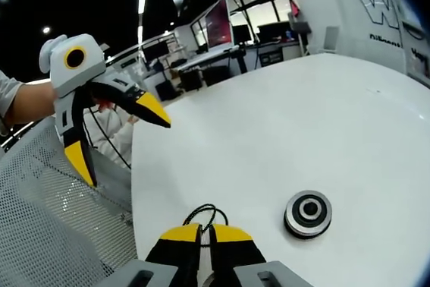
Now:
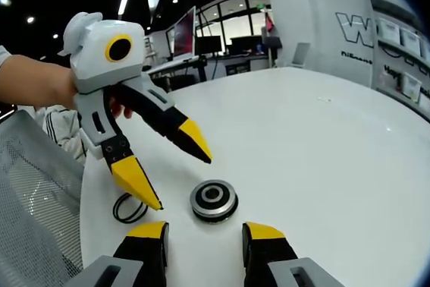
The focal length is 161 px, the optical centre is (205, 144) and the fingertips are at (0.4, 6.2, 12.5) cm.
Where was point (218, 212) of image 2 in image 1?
[314, 231]
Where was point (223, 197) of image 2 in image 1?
[321, 215]
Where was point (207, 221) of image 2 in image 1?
[299, 238]
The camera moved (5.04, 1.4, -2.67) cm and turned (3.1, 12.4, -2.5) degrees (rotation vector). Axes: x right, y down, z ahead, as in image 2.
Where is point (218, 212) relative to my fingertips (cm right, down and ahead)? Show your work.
In image 1: (314, 231)
Lens distortion: too large to triangulate
Estimated depth ~ 12.4 cm
Right of the camera ~ 1.1 cm
Down from the camera ~ 5.6 cm
From the fingertips = (right, down, depth) - fingertips = (1.1, 5.6, 12.4) - (0.4, 6.2, 12.5) = (0.7, -0.6, -0.1) cm
Between the fingers? yes
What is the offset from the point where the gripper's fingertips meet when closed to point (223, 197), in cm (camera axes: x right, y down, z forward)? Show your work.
In image 1: (321, 215)
Lens distortion: too large to triangulate
Estimated depth ~ 13.5 cm
Right of the camera ~ 1.5 cm
Down from the camera ~ 4.7 cm
From the fingertips = (right, down, depth) - fingertips = (1.5, 4.7, 13.5) - (0.4, 6.2, 12.5) = (1.1, -1.5, 1.0) cm
Between the fingers? maybe
